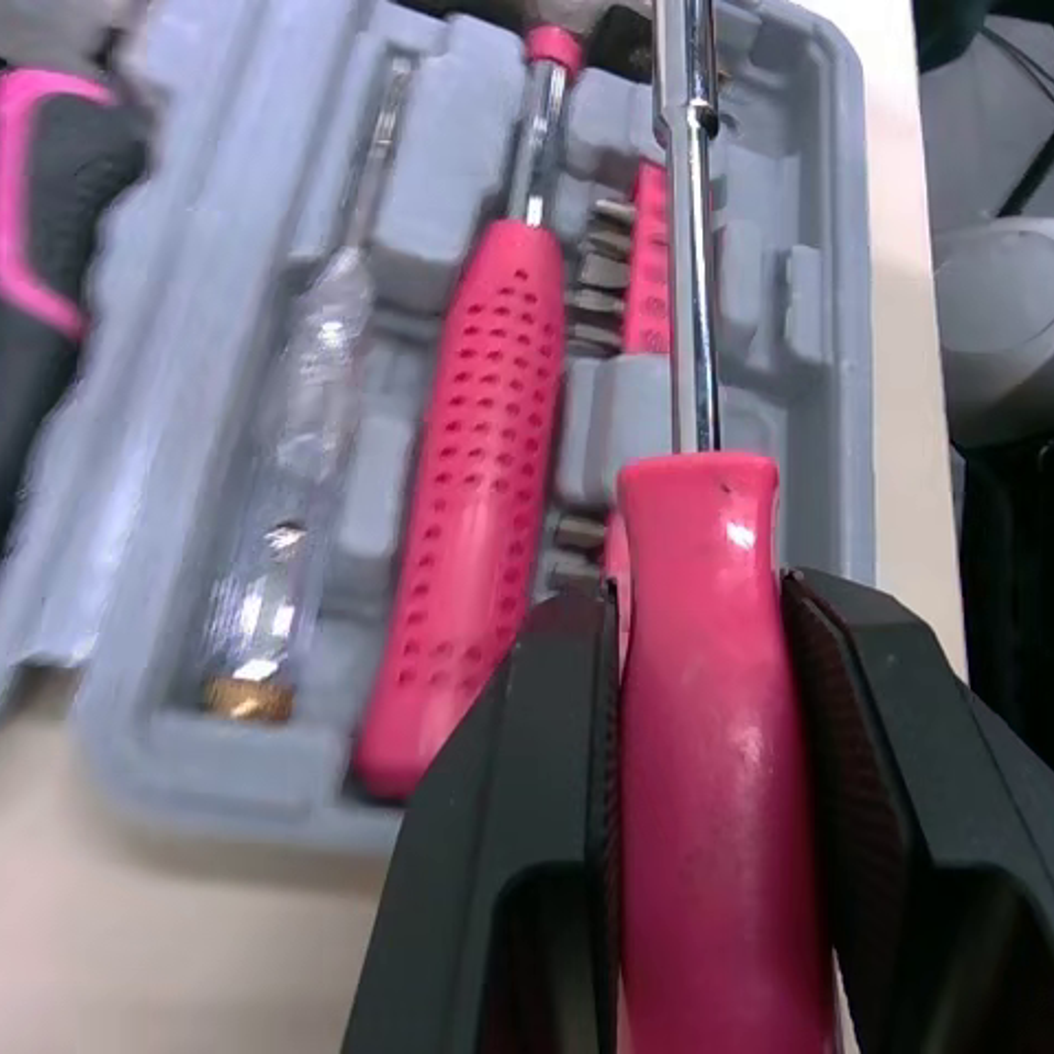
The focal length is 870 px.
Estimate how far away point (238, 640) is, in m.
0.121
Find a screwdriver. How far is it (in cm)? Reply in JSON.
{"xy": [486, 451], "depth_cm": 13.9}
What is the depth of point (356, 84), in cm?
15.1
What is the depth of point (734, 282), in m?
0.170
